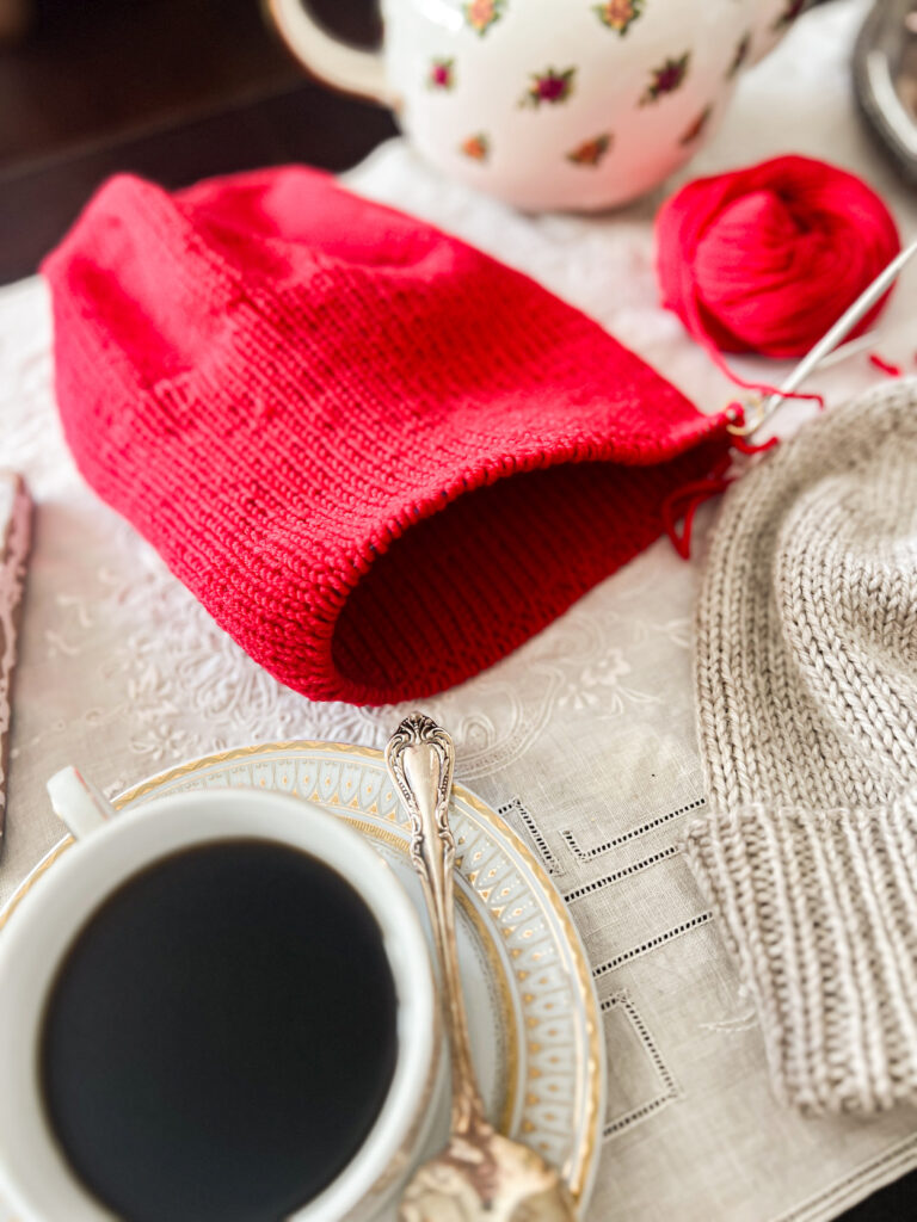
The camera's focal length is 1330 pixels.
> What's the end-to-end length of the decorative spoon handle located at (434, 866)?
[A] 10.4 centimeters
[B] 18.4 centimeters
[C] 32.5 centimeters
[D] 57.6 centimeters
[A]
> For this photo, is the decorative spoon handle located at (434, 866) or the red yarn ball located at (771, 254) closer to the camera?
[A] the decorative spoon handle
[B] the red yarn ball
[A]
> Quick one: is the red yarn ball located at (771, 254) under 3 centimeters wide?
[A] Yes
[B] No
[B]
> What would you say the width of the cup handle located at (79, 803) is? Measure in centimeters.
1.1 centimeters
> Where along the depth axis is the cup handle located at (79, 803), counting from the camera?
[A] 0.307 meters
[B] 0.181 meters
[A]
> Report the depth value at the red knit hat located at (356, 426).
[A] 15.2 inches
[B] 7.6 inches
[A]
